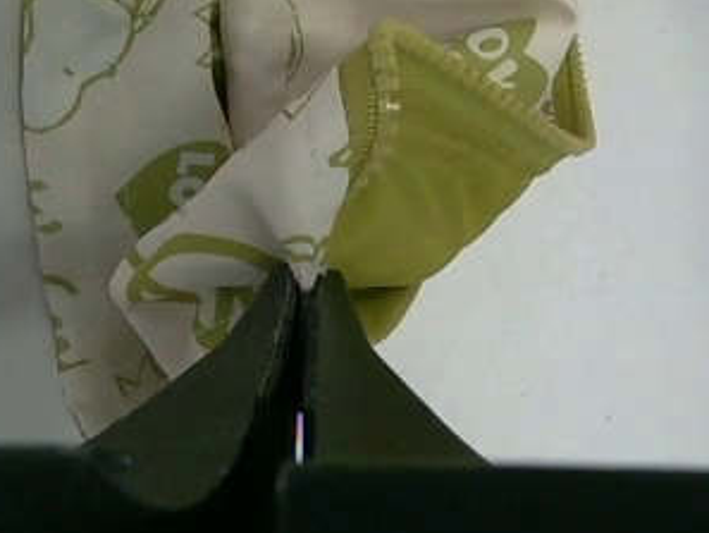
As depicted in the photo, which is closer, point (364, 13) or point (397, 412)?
point (397, 412)

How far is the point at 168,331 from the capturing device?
0.513ft

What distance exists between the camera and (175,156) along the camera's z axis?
0.601 ft

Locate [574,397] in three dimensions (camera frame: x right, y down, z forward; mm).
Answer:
(80, 47, 349)

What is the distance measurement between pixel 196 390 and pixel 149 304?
64 mm

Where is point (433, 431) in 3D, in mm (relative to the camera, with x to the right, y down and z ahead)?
(7, 15, 86)

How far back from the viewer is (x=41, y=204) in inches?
7.35

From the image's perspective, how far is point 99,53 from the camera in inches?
7.05

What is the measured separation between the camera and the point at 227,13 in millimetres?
179

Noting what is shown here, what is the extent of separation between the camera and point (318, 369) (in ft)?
0.333

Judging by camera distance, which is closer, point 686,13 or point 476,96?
point 476,96

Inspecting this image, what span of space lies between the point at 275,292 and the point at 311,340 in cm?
1.9

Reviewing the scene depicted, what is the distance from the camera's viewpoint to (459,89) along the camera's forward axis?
0.148 metres

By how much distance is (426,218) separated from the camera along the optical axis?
0.162m

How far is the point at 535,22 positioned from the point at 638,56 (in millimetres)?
164

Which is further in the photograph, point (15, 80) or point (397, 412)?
point (15, 80)

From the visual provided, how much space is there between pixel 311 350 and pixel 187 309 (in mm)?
49
